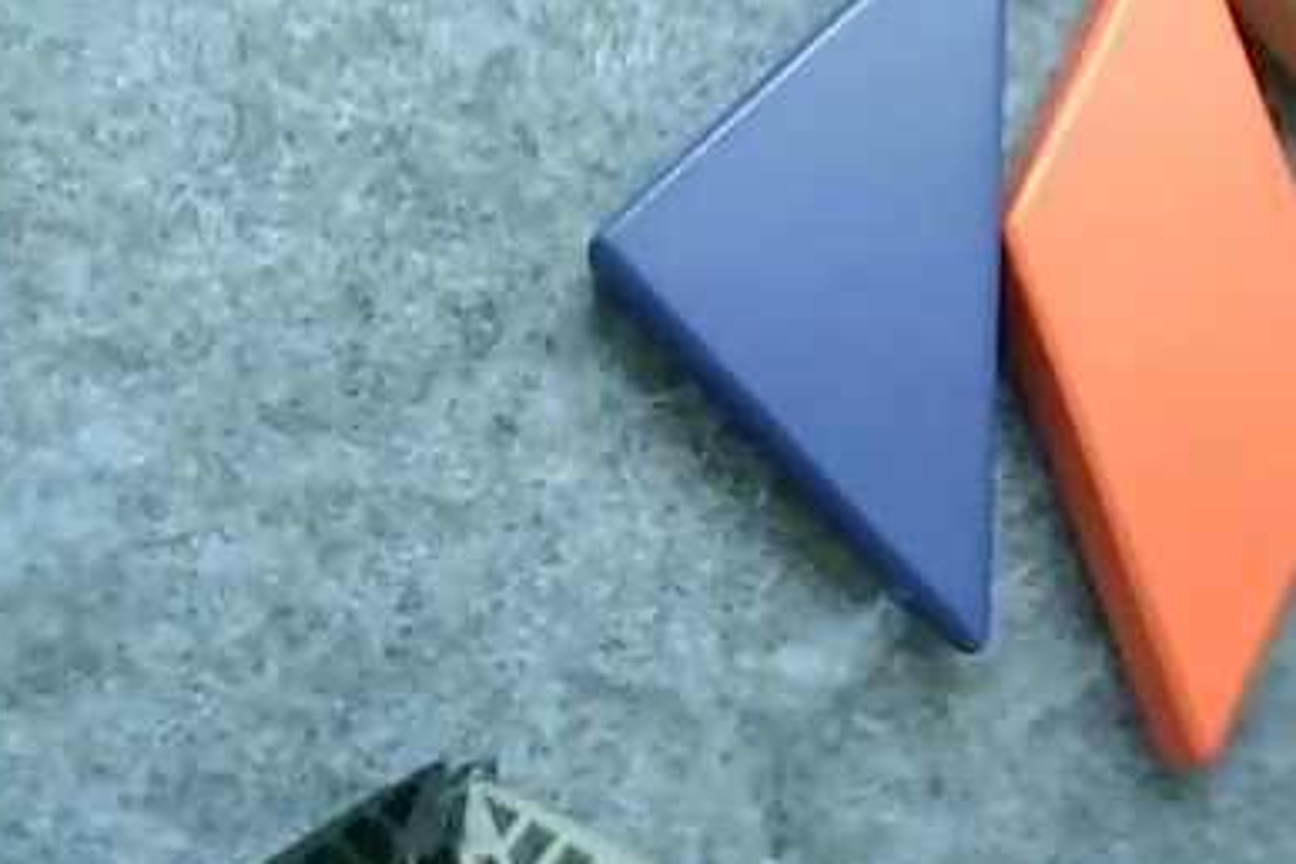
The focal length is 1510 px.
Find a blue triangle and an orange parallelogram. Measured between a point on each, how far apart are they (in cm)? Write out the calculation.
Blue triangle: pixel (808, 252), depth ≈ 12.5 cm
Orange parallelogram: pixel (1183, 349), depth ≈ 12.7 cm
Offset in the image plane ≈ 3.2 cm
Depth offset = 12.7 - 12.5 = 0.2 cm
Straight-line distance = √(offset in the image plane² + depth offset²) = √(3.2² + 0.2²) = 3.2 cm
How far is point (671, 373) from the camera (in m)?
0.133
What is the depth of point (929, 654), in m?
0.133
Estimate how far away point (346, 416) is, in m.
0.132
